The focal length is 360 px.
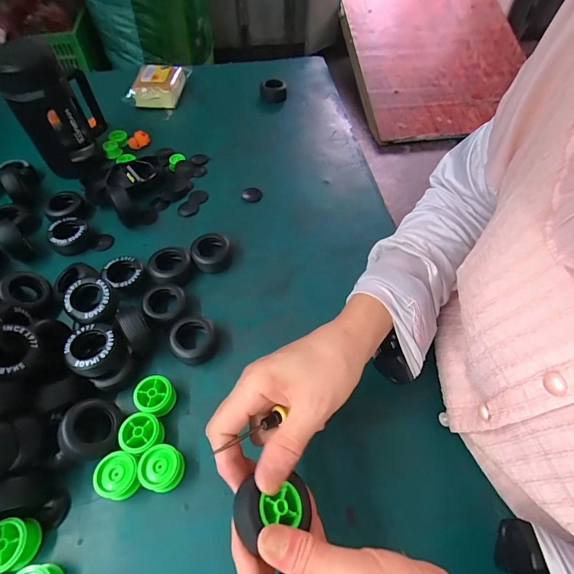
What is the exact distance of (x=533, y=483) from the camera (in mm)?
228

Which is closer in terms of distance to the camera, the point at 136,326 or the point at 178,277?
the point at 136,326

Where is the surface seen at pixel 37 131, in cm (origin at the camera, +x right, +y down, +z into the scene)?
(-32.1, -20.0, 46.0)

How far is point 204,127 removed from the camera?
0.588m

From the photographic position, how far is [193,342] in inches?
15.48

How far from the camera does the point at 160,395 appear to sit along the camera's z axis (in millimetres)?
332

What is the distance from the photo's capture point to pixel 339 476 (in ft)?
0.997

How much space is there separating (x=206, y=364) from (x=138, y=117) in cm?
46.6

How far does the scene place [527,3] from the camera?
1.868 metres

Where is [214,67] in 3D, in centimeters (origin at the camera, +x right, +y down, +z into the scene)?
(-13.5, -40.9, 66.8)

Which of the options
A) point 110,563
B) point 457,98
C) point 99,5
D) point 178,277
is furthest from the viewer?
point 457,98

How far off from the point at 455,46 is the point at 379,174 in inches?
36.38

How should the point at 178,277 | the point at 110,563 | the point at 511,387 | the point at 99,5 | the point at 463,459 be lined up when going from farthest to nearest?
the point at 99,5, the point at 178,277, the point at 463,459, the point at 110,563, the point at 511,387

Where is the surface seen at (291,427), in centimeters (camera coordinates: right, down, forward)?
(0.3, 9.1, 23.2)

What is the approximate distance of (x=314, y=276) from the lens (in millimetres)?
441

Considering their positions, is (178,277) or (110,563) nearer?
(110,563)

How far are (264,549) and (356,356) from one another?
0.126m

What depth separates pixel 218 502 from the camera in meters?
0.304

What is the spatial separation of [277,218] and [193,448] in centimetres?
30.4

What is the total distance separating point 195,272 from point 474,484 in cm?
35.3

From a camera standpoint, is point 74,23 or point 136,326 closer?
point 136,326

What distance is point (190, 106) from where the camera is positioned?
2.033 ft

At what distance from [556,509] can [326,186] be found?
1.412 ft
